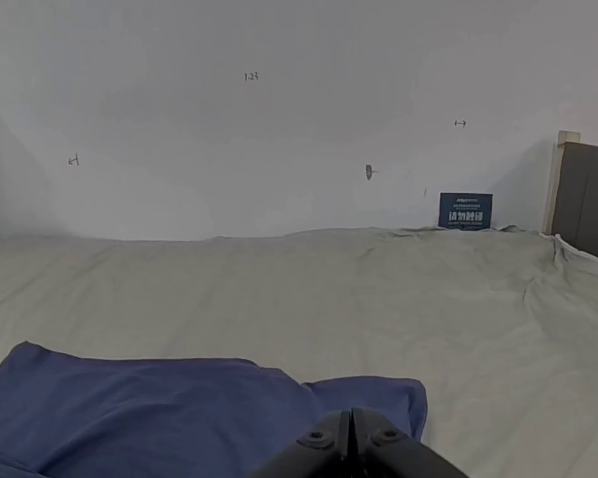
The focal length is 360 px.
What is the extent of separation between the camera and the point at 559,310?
52.3 centimetres

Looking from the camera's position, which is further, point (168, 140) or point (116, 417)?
point (168, 140)

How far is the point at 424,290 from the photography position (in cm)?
66.0

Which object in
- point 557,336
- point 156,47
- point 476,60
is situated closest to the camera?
point 557,336

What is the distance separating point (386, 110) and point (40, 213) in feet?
4.157

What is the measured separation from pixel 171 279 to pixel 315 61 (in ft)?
2.274

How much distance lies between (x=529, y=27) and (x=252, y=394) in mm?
1210

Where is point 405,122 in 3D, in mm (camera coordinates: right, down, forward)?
(300, -341, 989)

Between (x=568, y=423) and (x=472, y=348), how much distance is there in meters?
0.187

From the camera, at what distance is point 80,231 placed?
117.5 centimetres

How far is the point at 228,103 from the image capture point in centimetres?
101.1

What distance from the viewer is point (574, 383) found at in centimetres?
36.0

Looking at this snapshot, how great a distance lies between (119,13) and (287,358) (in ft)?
3.717

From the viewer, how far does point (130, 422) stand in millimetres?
377

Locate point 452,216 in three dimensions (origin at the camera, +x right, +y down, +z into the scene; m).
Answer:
(0.473, -0.073, 1.060)

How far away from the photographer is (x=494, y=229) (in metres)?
1.043

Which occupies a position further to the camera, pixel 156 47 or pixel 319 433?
pixel 156 47

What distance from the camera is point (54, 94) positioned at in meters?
1.031

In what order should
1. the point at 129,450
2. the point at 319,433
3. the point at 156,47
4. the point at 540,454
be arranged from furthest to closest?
the point at 156,47 → the point at 129,450 → the point at 540,454 → the point at 319,433

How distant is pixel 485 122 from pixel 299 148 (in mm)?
566

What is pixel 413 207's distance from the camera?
1064 millimetres

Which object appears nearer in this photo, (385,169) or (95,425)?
(95,425)

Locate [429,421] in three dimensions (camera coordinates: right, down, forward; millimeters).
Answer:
(144, 210, 363)
